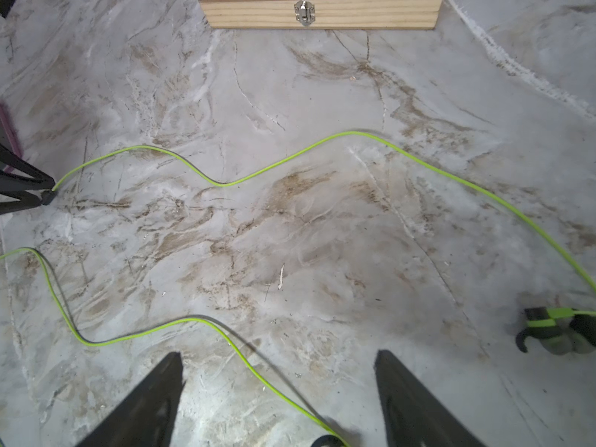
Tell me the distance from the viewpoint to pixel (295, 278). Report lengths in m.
0.201 m
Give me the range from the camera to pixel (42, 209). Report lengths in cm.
27.5 cm
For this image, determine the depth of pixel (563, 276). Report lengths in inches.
6.7 in
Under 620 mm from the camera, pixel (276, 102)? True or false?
true
